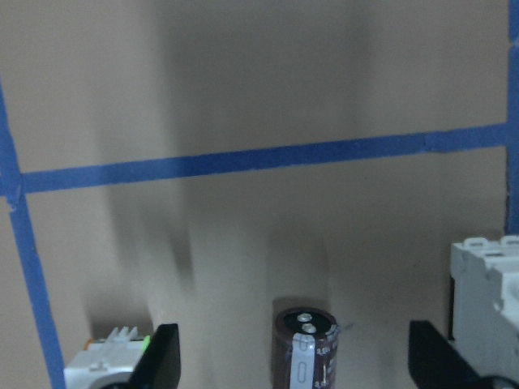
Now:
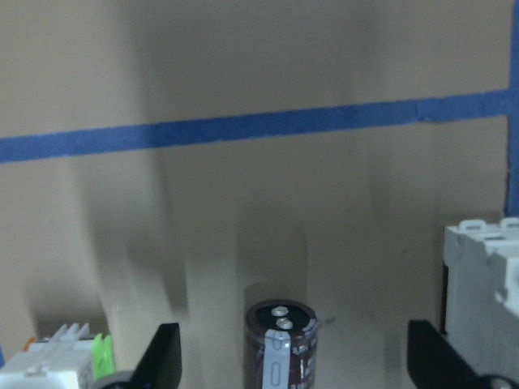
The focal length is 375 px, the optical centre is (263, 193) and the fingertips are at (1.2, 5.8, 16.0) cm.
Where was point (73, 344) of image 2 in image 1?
[126, 344]
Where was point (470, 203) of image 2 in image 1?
[474, 222]
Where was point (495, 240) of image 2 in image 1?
[495, 256]
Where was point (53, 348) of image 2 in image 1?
[109, 347]
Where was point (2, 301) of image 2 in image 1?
[63, 307]
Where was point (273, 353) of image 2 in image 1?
[300, 353]
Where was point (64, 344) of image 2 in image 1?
[118, 344]
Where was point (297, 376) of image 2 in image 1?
[320, 374]
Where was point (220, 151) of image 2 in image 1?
[253, 178]
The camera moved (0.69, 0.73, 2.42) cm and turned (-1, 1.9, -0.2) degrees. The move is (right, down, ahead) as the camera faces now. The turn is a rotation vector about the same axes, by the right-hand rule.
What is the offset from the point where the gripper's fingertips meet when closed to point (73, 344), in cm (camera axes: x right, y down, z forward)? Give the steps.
Match in image 1: (126, 344)
Lens distortion: small
Corrected for the turn = (126, 344) rotated by (1, -1.9, 0.2) degrees = (112, 338)
Parallax in x = 112 - 73 = 39 px
Pixels from centre = 112 - 263 = -151 px
Depth = (focal length × move right - pixels from centre × move ahead) / parallax = (375 × 0.69 - (-151) × 2.42) / 39 = (258.75 - (-365.42)) / 39 = 624.17 / 39 = 16.0 cm
Right of the camera = (x - centre x) × depth / focal length = (73 - 263) × 16.0 / 375 = -8.1 cm
Down from the camera = (y - centre y) × depth / focal length = (344 - 193) × 16.0 / 375 = 6.4 cm
Offset = (right, down, depth) - fingertips = (-8.1, 6.4, 16.0) - (1.2, 5.8, 16.0) = (-9.3, 0.6, 0.0) cm
Between the fingers? no
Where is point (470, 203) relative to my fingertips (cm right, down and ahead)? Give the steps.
Match in image 1: (474, 222)
Lens distortion: small
Corrected for the turn = (474, 222) rotated by (1, -1.9, 0.2) degrees = (458, 216)
Parallax in y = 216 - 203 = 13 px
Pixels from centre = 216 - 193 = 23 px
Depth = (focal length × move down - pixels from centre × move ahead) / parallax = (375 × 0.73 - 23 × 2.42) / 13 = (273.75 - 55.66) / 13 = 218.09 / 13 = 16.8 cm
Right of the camera = (x - centre x) × depth / focal length = (470 - 263) × 16.8 / 375 = 9.3 cm
Down from the camera = (y - centre y) × depth / focal length = (203 - 193) × 16.8 / 375 = 0.4 cm
Offset = (right, down, depth) - fingertips = (9.3, 0.4, 16.8) - (1.2, 5.8, 16.0) = (8.1, -5.4, 0.8) cm
Between the fingers? no
